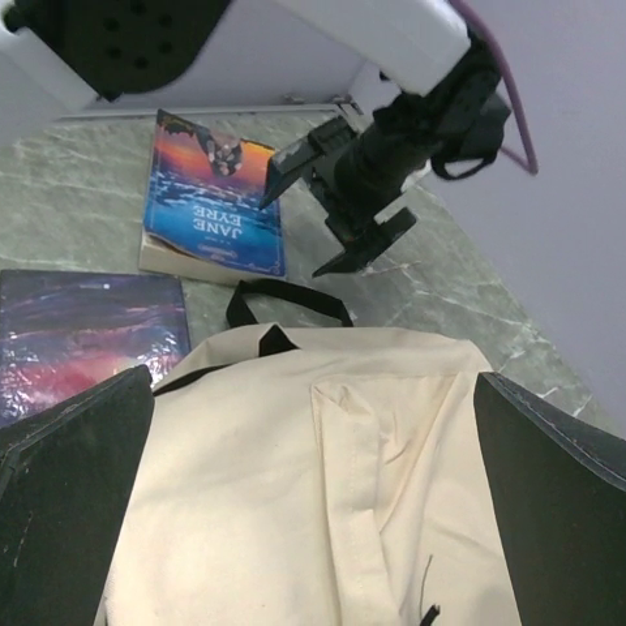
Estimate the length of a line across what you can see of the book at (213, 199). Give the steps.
Physical size ≈ 14.3 cm
Edge pixels: (147, 191), (278, 207)
Size in the image = √((278 − 147)² + (207 − 191)²) = 132 px
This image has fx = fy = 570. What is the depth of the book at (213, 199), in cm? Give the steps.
Depth = focal length × physical size ÷ size in the image = 570 × 14.3 ÷ 132 = 61.8 cm
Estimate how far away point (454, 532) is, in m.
0.433
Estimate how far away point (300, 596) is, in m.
0.356
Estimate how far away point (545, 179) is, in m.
0.712
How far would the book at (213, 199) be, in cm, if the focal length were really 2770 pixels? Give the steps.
Depth = focal length × physical size ÷ size in the image = 2770 × 14.3 ÷ 132 = 300.1 cm
